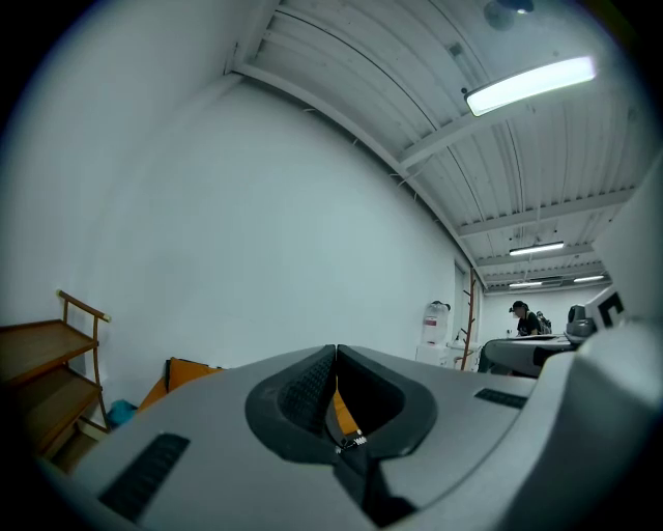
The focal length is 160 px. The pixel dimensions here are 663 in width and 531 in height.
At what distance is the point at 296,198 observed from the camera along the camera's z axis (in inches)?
40.99

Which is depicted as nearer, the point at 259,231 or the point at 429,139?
the point at 259,231

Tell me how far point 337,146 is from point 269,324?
1.679 metres

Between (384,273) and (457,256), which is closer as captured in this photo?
(384,273)

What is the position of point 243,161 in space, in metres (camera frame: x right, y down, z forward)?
(-0.603, -0.703, 0.845)

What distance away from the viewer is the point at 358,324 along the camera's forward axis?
117.4 cm

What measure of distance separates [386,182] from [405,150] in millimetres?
450

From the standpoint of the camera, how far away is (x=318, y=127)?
126.3 cm

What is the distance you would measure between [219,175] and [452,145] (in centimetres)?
228.8

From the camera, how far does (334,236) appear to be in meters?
1.167

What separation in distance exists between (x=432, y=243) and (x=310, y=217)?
2.041m

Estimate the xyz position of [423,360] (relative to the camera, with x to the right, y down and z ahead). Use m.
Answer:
(1.030, 1.092, 1.506)

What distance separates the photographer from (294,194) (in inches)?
40.75

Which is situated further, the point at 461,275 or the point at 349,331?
the point at 461,275

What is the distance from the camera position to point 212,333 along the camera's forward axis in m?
0.651

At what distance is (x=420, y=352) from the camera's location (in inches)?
61.76

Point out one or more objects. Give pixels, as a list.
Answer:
- desk (526, 340)

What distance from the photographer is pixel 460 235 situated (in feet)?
8.364
